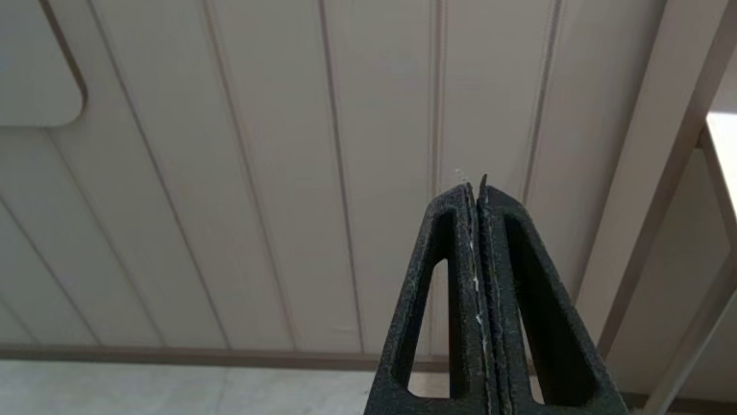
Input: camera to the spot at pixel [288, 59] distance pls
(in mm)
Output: Maybe 709 mm.
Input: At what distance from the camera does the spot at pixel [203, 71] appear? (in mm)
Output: Looks like 733 mm.
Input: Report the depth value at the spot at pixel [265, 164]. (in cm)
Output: It's roughly 82.7 cm from the lens.
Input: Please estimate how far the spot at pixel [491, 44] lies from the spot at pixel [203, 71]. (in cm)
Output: About 32.3 cm.
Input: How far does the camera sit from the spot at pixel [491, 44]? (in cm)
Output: 66.8 cm or so.
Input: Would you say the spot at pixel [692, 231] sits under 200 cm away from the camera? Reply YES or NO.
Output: YES
